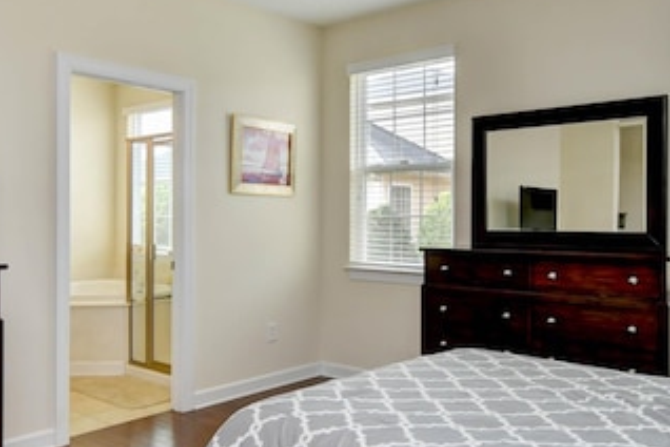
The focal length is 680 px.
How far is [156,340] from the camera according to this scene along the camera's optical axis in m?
5.34

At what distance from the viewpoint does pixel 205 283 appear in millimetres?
4600

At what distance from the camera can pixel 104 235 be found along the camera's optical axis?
6419 mm

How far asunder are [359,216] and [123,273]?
2.53 m

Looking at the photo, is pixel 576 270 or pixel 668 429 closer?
pixel 668 429

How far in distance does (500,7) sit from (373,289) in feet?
7.24

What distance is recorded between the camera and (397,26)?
5057 mm

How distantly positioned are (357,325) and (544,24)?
2550 millimetres

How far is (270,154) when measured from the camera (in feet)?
16.5

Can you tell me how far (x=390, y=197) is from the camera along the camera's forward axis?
515 cm

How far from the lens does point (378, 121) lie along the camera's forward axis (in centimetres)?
522

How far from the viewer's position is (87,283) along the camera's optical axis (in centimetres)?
620

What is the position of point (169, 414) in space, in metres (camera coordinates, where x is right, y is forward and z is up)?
(-1.09, 4.43, -1.26)

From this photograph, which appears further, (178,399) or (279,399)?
(178,399)

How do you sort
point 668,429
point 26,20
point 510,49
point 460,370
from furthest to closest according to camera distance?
point 510,49
point 26,20
point 460,370
point 668,429

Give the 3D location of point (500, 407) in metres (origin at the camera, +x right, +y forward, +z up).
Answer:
(0.53, 2.21, -0.60)

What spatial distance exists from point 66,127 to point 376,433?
2697mm

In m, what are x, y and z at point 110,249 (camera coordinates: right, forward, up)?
(-2.17, 6.45, -0.25)

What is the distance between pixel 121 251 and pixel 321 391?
14.9 ft

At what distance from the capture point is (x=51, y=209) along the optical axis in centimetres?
371

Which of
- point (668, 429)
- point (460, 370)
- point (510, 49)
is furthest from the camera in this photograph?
point (510, 49)

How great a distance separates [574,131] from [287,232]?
2196 millimetres

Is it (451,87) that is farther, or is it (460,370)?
(451,87)
